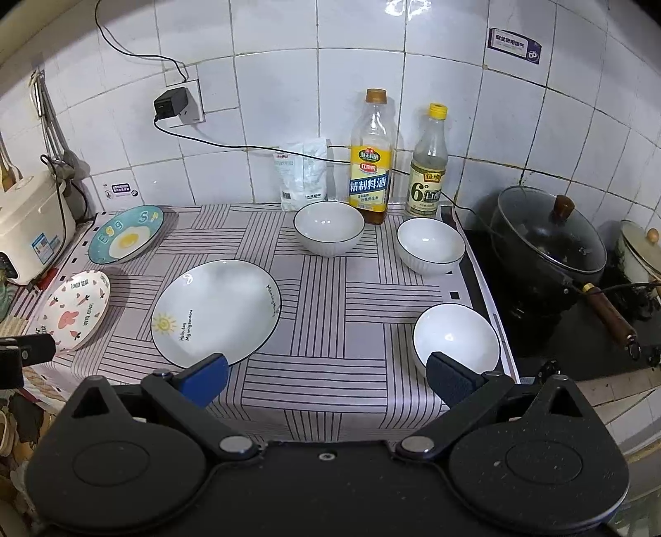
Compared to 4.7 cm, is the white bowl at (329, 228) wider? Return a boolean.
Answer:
true
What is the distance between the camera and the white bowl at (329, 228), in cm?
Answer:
approximately 54.8 cm
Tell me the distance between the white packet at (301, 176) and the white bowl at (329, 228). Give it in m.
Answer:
approximately 0.117 m
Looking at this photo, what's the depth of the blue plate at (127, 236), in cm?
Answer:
approximately 58.5 cm
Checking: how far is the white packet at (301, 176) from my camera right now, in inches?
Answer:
approximately 22.0 in
